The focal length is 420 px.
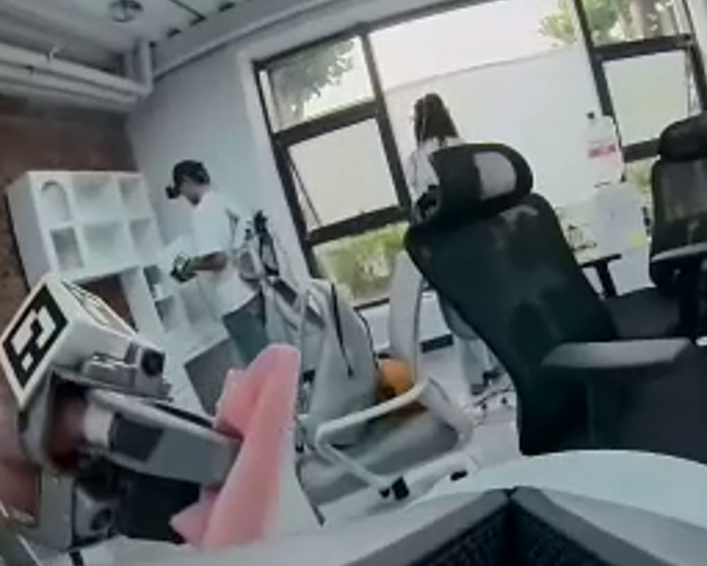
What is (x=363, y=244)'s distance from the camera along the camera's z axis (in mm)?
3500

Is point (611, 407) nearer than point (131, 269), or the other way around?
point (611, 407)

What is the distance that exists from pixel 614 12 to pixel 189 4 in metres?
3.219

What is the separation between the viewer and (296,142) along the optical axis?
3.469 metres

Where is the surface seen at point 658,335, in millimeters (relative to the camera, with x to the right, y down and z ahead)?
(847, 156, 954)

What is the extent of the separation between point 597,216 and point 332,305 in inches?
76.84

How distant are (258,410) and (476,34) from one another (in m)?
3.470

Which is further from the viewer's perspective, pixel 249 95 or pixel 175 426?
pixel 249 95

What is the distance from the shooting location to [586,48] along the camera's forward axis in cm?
261.7

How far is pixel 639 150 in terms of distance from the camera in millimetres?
2600

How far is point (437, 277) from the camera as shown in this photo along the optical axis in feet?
2.897

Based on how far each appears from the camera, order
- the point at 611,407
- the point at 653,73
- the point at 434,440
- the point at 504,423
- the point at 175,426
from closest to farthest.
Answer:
the point at 175,426
the point at 611,407
the point at 434,440
the point at 504,423
the point at 653,73

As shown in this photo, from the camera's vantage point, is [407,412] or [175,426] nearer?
[175,426]

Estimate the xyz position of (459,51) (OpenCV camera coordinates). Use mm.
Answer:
(717, -1823, 2959)

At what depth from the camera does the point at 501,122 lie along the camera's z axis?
294.9 centimetres

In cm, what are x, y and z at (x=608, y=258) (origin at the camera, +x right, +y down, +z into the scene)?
(100.8, -10.7, 145.0)

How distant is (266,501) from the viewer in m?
0.205

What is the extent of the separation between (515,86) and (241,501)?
335.8 cm

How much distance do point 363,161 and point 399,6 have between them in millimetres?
1244

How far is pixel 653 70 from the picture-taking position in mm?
2475

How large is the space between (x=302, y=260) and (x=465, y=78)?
6.266 feet

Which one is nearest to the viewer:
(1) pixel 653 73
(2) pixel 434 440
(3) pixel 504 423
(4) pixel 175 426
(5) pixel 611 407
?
(4) pixel 175 426

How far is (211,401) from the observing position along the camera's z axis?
8.333 ft
